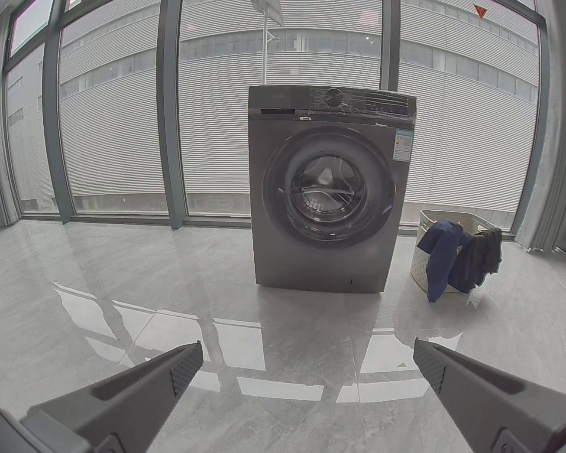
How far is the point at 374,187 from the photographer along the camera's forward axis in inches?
29.51

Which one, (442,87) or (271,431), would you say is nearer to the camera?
(271,431)

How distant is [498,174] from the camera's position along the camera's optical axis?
1345 mm

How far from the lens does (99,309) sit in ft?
2.757

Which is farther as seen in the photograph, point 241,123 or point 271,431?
point 241,123

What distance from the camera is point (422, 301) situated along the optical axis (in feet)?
2.896

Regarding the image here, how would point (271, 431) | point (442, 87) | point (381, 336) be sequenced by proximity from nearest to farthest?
point (271, 431), point (381, 336), point (442, 87)

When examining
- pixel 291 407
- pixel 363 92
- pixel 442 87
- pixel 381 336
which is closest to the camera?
pixel 291 407

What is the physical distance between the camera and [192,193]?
1.720 m

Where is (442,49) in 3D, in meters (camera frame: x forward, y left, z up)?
(1.082, -1.074, 1.246)

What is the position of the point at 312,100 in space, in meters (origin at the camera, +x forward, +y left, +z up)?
(0.687, -0.093, 0.417)

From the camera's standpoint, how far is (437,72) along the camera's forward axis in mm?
1159

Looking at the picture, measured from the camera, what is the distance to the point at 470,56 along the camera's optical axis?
105.3 centimetres

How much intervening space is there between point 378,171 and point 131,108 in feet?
6.113

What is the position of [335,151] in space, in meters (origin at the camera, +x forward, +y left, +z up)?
(0.733, -0.177, 0.258)

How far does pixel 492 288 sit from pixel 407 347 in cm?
74.2

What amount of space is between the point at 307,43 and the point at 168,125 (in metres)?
1.074

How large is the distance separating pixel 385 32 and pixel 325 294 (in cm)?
158.1

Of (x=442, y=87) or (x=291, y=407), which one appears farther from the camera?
(x=442, y=87)

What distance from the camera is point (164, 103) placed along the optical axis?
1335 mm

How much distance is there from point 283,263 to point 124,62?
1.979m

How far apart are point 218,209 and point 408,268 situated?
1.402 m

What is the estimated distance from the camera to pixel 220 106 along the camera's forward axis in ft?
4.726
